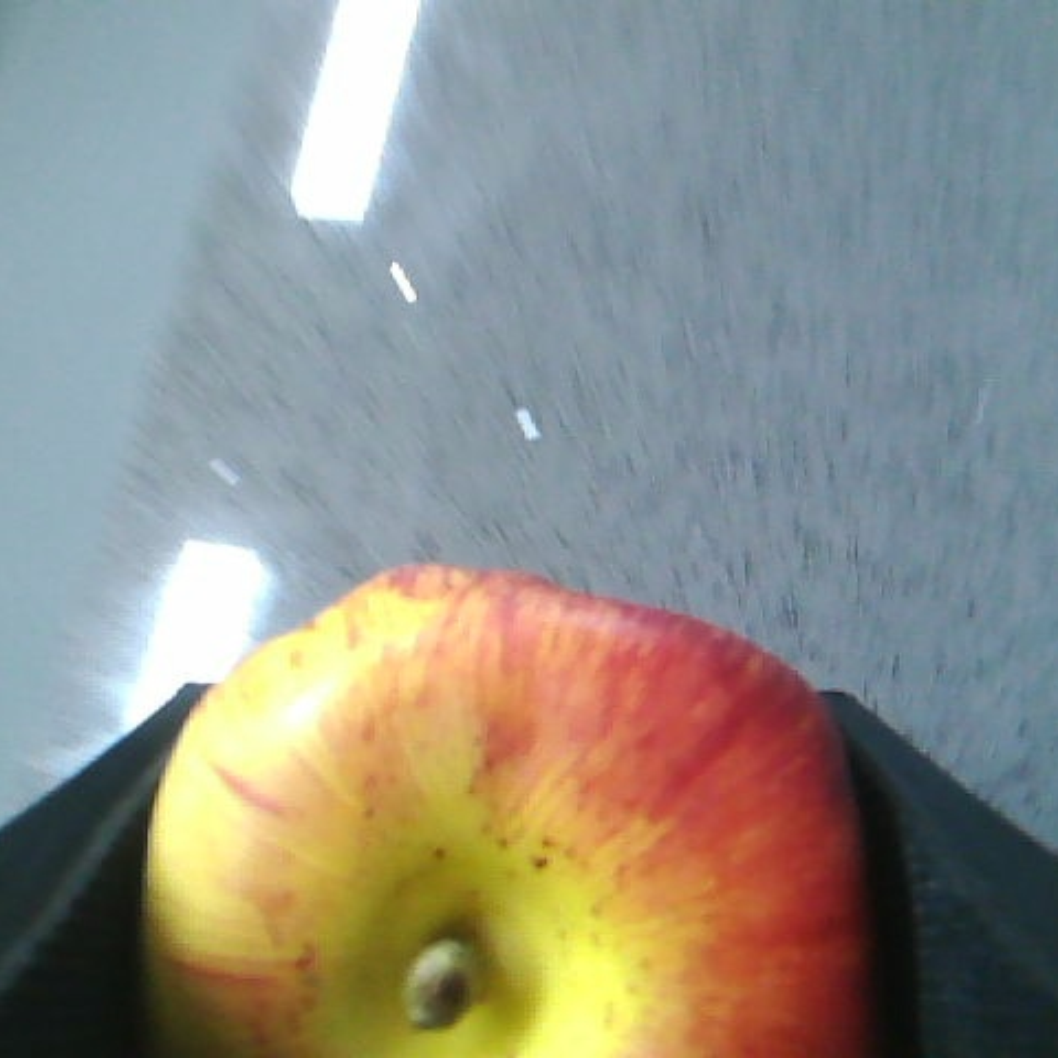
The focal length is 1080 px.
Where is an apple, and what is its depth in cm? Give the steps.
Position in the image: (492, 814)
Opposite edges: (155, 812), (856, 812)
Apparent size = 856 - 155 = 701 px
Actual size ≈ 5.7 cm
Depth = focal length * actual size / apparent size = 1080 * 5.7 / 701 = 8.8 cm
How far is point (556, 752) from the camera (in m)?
0.09
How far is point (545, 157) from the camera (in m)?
0.40
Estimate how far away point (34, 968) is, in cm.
6.8
